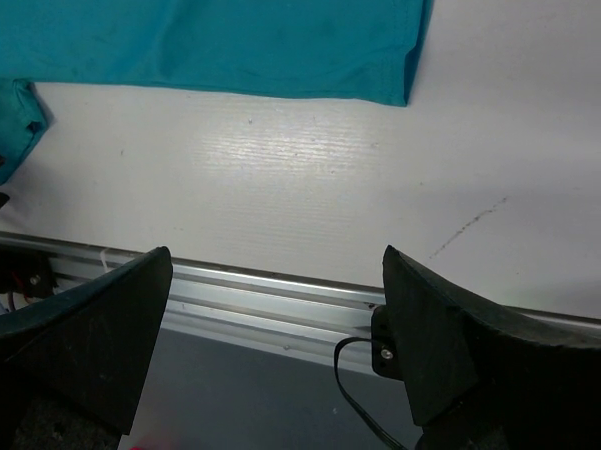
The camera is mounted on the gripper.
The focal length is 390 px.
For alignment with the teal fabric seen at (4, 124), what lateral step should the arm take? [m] 0.306 m left
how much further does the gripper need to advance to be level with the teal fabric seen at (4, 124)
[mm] around 256 mm
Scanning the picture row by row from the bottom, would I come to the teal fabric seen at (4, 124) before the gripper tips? no
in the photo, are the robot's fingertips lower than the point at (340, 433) no
